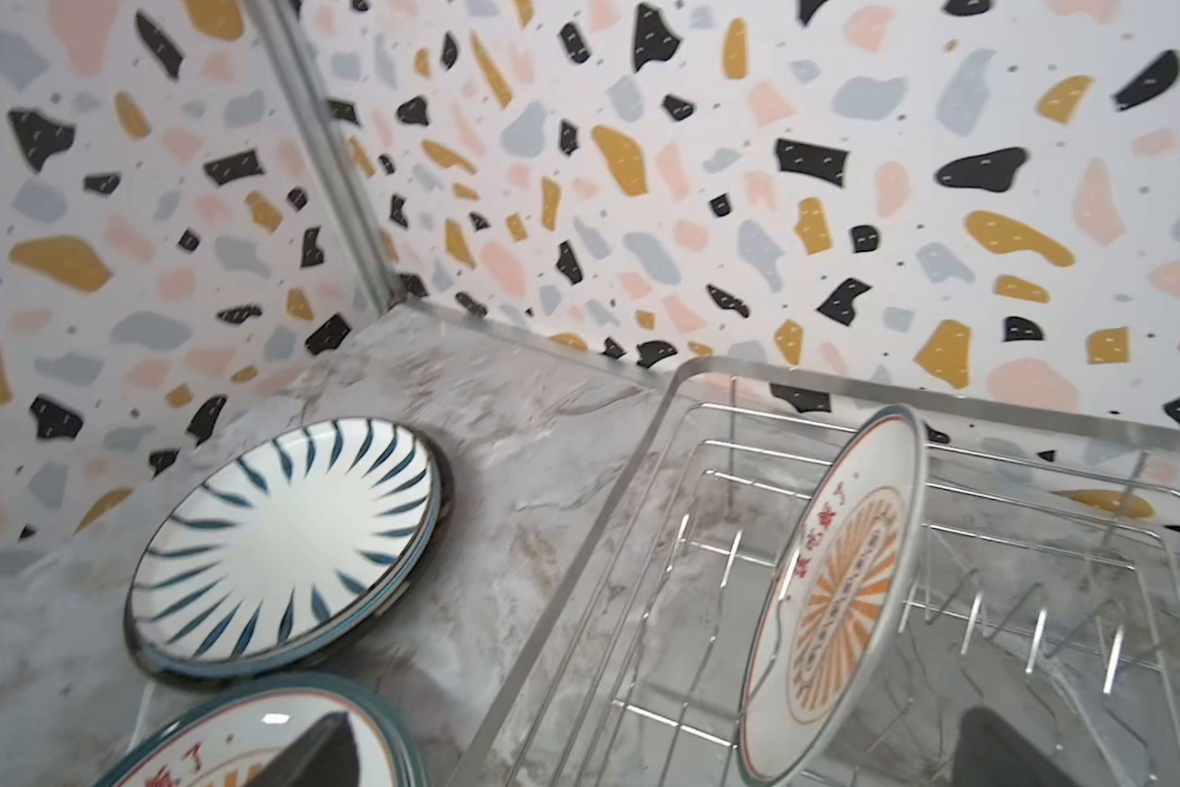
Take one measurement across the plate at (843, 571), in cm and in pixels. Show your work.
Real span: about 16.7 cm
Opposite edges: (777, 785), (895, 405)
Span in pixels = sqrt((895 - 777)^2 + (785 - 405)^2) = 398 px
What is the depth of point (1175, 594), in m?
0.381
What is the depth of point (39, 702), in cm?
39.5
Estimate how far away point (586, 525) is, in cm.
46.0
